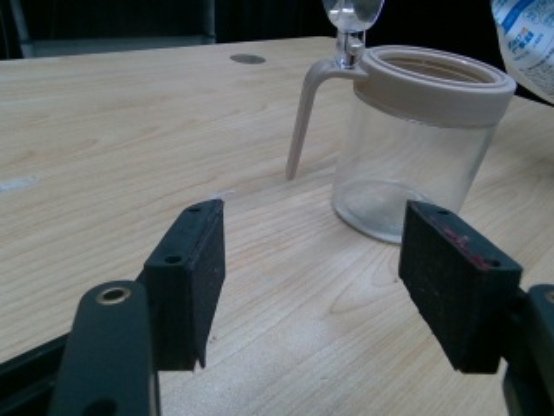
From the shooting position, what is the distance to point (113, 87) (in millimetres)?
381

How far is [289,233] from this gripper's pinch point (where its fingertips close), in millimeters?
106

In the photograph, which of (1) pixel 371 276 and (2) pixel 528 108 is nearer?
(1) pixel 371 276

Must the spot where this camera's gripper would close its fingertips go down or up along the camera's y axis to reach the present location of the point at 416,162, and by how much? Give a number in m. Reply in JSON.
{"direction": "up", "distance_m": 0.031}

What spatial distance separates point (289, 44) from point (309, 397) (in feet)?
1.957

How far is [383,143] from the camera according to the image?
194 millimetres

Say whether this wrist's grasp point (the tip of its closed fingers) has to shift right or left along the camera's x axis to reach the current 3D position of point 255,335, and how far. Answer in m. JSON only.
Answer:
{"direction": "left", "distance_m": 0.019}

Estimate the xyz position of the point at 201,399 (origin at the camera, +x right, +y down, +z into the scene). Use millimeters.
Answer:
(-27, 70, 136)

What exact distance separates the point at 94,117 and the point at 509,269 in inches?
13.09

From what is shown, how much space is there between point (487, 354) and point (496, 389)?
0.100 m

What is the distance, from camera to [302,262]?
0.658ft

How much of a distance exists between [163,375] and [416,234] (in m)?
0.108

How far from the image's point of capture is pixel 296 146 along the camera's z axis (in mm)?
215

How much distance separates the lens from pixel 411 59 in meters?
0.220

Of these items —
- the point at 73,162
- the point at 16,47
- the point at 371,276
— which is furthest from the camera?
the point at 16,47

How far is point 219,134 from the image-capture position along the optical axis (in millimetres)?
317

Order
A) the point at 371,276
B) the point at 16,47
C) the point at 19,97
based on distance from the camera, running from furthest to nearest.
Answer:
the point at 16,47
the point at 19,97
the point at 371,276

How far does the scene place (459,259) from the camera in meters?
0.076

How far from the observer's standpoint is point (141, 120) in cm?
32.5

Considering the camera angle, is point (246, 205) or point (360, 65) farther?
point (246, 205)

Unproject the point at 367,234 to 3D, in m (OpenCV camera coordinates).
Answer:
(0.054, 0.016, 0.224)

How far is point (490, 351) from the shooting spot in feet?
0.242

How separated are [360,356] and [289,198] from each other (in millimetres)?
117

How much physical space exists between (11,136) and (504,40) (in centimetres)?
37.9

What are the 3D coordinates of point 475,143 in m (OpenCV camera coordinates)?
(0.098, -0.032, 0.185)

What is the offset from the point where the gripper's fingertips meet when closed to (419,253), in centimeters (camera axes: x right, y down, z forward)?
(2.5, 0.4, -2.1)

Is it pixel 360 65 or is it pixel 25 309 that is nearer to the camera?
pixel 25 309
